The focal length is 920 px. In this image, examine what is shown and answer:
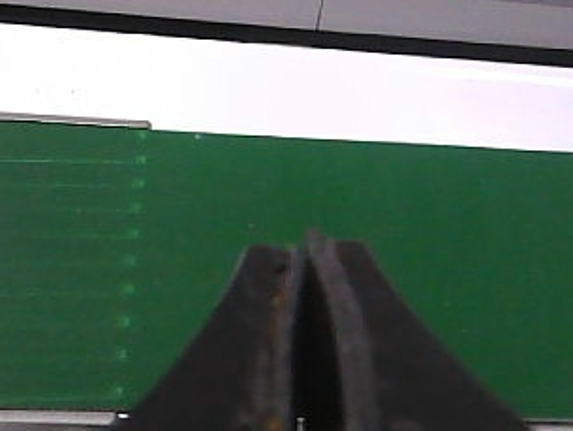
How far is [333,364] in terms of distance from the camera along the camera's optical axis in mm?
97

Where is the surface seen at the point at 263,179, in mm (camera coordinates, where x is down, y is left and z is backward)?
(-16, 10, -417)

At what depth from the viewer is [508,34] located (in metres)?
0.628

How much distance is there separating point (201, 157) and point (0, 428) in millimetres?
153

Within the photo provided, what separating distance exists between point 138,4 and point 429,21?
0.198 meters

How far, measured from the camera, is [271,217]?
1.317 ft

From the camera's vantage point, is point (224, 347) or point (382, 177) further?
point (382, 177)

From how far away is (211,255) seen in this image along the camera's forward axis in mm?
382

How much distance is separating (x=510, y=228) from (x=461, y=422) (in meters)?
0.345

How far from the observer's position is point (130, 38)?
1.976ft

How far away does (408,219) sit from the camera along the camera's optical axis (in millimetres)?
410

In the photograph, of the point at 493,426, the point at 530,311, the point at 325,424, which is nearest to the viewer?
the point at 493,426

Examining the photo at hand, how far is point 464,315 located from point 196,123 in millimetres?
235

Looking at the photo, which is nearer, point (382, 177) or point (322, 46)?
point (382, 177)

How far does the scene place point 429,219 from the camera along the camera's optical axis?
0.411 metres

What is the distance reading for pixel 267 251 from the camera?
118 mm

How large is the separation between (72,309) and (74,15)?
309 mm

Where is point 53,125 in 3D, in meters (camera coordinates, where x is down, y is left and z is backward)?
(-0.042, 0.108, -0.427)

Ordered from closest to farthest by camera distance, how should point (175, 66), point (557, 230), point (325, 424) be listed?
point (325, 424) → point (557, 230) → point (175, 66)

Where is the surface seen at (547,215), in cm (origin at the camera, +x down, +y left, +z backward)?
(0.0, -11.9, -42.2)

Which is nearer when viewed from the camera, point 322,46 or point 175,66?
point 175,66

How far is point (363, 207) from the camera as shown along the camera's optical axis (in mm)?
411
